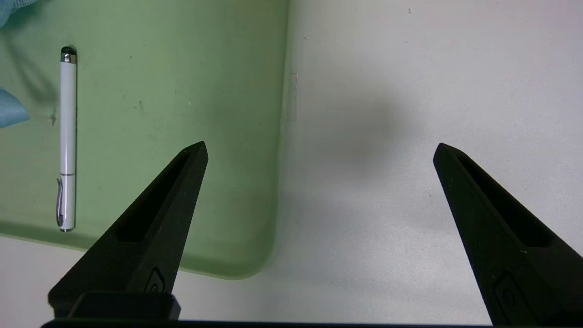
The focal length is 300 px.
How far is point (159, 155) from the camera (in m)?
0.214
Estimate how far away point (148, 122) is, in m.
0.211
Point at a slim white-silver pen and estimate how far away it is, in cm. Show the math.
Position in the image: (68, 136)
Edge pixels: (65, 232), (69, 46)
Apparent size = √((69 - 65)² + (232 - 46)²) = 186 px
Physical size ≈ 14.1 cm
Distance from the camera = focal length · physical size / apparent size = 300 · 14.1 / 186 = 22.7 cm
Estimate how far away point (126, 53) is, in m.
0.206
